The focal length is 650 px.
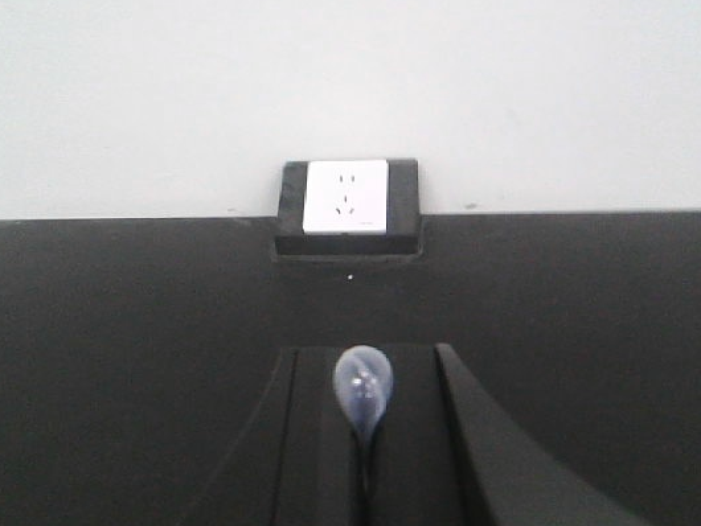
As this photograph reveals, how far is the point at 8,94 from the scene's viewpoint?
2.306 feet

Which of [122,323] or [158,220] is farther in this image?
[158,220]

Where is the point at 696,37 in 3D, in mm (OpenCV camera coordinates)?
(318, -208, 587)

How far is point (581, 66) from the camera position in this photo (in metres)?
0.61

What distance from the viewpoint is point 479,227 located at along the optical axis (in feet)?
2.24

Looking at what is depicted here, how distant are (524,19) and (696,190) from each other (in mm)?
255

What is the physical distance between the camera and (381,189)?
0.66 meters

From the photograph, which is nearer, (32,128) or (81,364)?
(81,364)

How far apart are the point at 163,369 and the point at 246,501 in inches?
18.75

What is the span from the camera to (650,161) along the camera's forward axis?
655mm

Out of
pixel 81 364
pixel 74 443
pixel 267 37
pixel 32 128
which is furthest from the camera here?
pixel 32 128

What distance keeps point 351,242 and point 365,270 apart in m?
0.03

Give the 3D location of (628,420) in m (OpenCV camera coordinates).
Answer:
(0.185, 0.105, 0.440)

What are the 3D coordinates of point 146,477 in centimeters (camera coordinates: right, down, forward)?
(-13.4, 14.0, 44.4)

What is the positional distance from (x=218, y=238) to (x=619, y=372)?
421 mm

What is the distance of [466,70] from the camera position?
24.80 inches

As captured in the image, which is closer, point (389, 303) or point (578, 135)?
point (389, 303)

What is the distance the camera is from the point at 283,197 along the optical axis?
2.226ft

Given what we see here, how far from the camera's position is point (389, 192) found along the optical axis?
66.0cm

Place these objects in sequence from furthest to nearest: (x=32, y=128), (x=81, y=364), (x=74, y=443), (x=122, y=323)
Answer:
(x=32, y=128) > (x=122, y=323) > (x=81, y=364) > (x=74, y=443)

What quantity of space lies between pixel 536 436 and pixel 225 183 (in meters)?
0.44

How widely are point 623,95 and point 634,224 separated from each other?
5.12 inches

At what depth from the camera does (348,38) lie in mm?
627
